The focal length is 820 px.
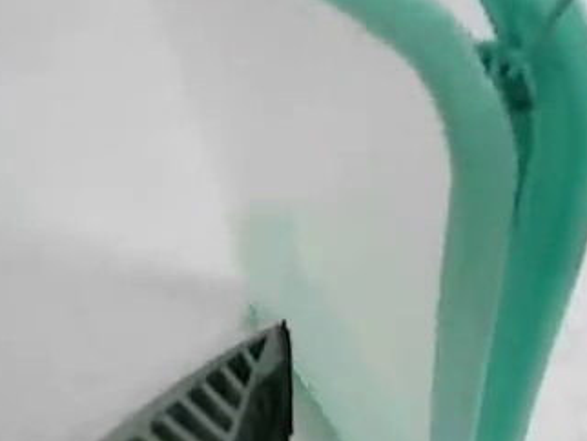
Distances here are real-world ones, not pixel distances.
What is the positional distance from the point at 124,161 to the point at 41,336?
0.299ft

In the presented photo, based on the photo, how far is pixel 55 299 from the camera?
32.0 cm

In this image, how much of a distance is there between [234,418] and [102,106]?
30.2cm

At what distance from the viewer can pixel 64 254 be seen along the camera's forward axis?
0.333 metres

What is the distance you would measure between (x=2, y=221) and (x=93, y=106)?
75 mm

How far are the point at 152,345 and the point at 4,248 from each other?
0.239ft

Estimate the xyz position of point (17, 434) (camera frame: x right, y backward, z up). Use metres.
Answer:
(-0.092, -0.286, -0.072)

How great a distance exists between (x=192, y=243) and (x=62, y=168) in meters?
0.068

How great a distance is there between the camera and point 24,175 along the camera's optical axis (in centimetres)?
35.5

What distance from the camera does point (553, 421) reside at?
1.025 feet

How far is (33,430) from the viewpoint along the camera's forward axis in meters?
0.288

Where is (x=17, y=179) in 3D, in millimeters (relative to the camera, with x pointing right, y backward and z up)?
(-116, -354, 17)

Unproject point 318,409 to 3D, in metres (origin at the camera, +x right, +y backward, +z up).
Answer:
(0.009, -0.302, -0.069)

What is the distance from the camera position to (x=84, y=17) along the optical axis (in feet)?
1.391

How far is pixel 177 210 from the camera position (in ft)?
1.162

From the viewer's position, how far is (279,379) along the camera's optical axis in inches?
4.74

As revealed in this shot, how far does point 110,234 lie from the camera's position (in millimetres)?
342
